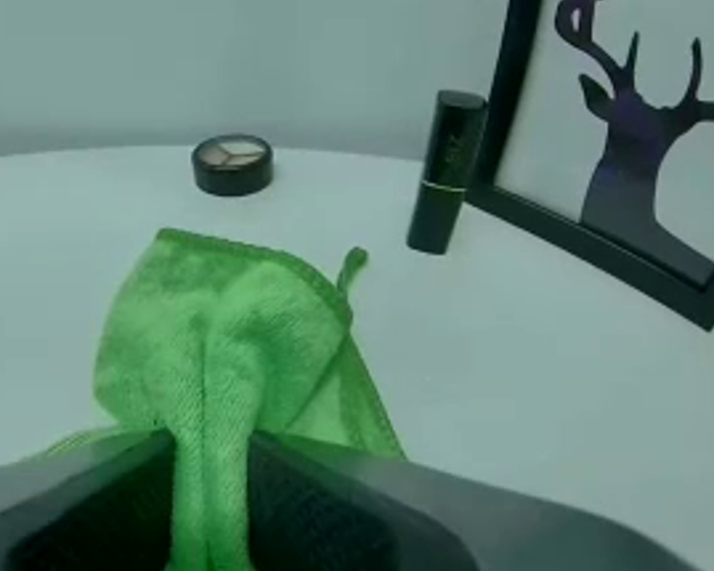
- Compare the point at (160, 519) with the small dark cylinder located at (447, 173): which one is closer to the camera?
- the point at (160, 519)
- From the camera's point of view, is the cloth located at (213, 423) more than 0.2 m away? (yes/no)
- no
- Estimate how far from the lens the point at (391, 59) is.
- 25.1 cm
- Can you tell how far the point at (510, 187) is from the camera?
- 23.1 cm
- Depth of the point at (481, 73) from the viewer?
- 26.2 cm
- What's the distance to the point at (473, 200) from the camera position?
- 24.3 cm
